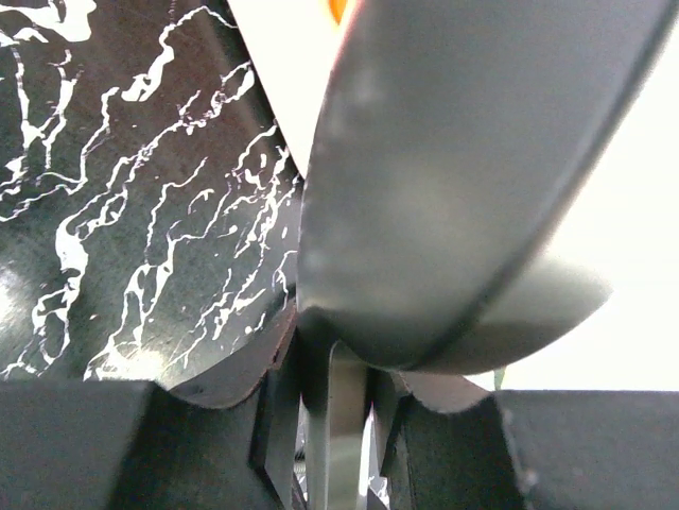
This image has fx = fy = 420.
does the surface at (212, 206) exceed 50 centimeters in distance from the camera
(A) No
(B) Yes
A
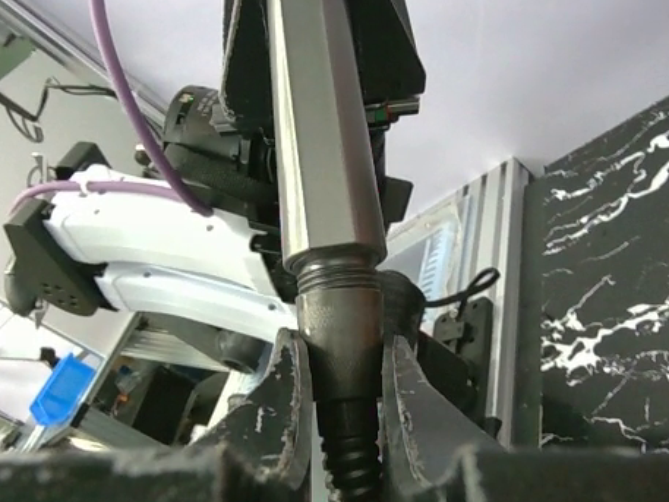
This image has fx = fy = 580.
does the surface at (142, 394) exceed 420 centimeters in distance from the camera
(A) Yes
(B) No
B
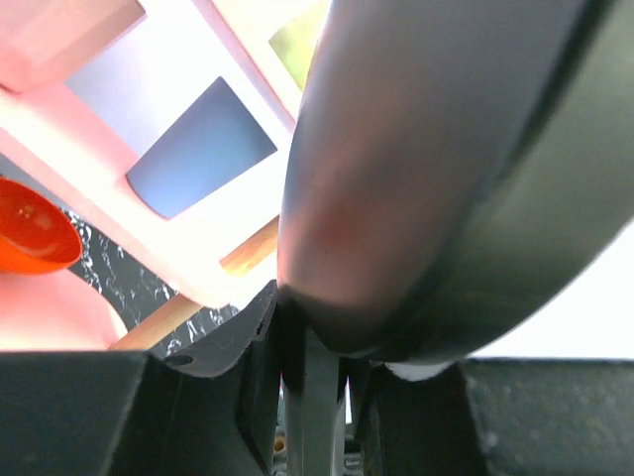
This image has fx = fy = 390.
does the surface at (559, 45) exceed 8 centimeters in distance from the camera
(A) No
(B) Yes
A
